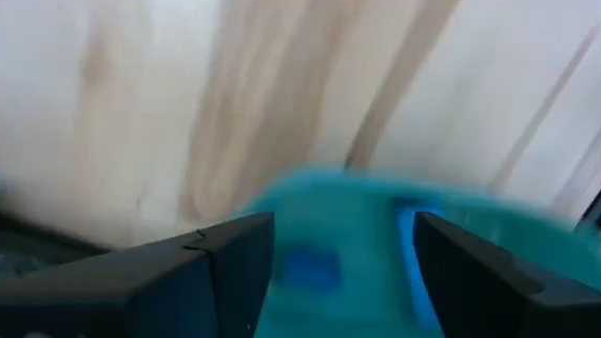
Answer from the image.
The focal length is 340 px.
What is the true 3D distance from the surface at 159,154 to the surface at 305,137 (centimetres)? Around 7.5 cm.
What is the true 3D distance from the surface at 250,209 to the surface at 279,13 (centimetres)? Around 9.7 cm.
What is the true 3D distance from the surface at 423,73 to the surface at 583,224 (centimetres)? Around 13.7 cm.
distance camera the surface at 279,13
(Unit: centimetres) Approximately 15.7 cm.
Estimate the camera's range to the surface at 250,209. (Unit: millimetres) 180 mm or so.
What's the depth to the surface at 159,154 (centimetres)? Its depth is about 17.7 cm.
